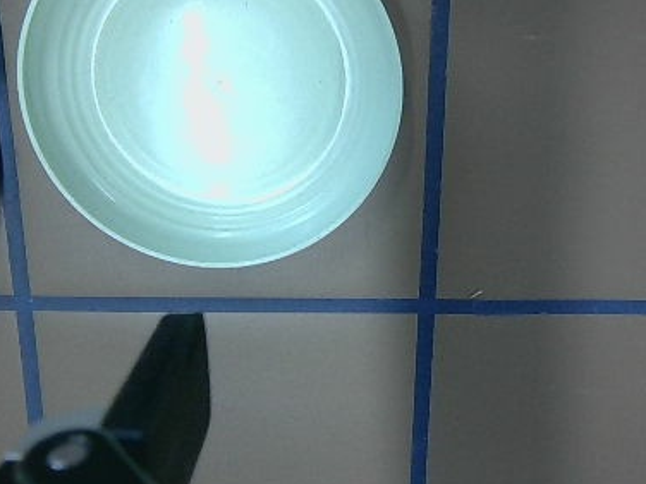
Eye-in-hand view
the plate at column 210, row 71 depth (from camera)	0.428 m
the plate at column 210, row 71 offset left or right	0.113 m left
